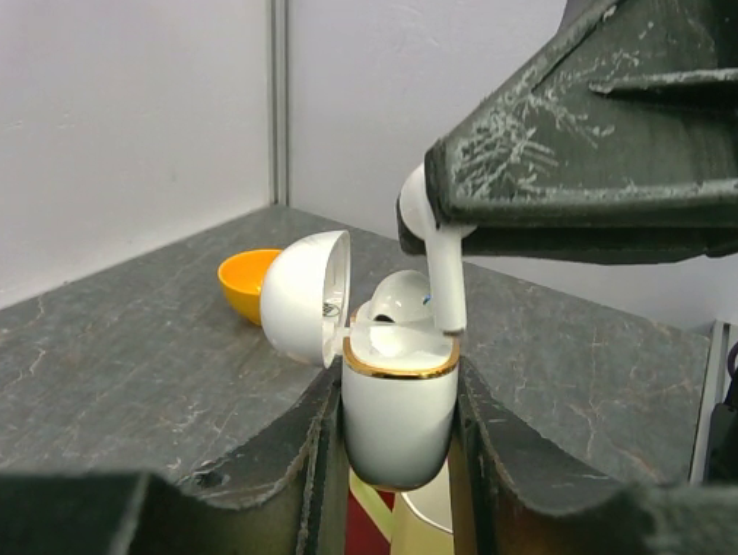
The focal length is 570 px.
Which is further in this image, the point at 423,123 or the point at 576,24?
the point at 423,123

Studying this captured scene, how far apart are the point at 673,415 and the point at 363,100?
0.62 meters

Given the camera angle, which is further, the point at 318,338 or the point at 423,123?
the point at 423,123

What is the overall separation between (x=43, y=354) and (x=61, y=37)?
0.35 meters

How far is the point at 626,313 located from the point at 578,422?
26.1 centimetres

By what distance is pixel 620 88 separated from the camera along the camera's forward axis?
0.10 m

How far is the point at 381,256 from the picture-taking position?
844 millimetres

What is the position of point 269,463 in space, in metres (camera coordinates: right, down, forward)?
(-0.014, 0.027, 0.083)

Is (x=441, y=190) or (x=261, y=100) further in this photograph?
(x=261, y=100)

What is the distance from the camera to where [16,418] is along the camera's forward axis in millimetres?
505

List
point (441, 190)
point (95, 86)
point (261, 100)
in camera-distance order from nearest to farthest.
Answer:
point (441, 190)
point (95, 86)
point (261, 100)

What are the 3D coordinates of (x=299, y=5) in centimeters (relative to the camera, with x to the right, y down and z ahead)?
(-10.5, -41.7, 89.9)

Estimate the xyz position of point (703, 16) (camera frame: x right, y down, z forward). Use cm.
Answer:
(6.7, -5.2, 11.0)

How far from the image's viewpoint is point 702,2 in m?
0.11

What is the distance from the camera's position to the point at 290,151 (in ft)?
3.31

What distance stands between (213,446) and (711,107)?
463mm

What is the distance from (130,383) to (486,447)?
532 mm

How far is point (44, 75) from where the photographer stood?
2.179 ft

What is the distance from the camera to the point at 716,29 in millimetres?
110

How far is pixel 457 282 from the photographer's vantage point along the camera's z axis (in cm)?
9.9

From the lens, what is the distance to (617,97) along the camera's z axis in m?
0.10

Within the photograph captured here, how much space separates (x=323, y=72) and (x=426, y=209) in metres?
0.88

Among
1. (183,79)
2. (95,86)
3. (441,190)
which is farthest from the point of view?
(183,79)
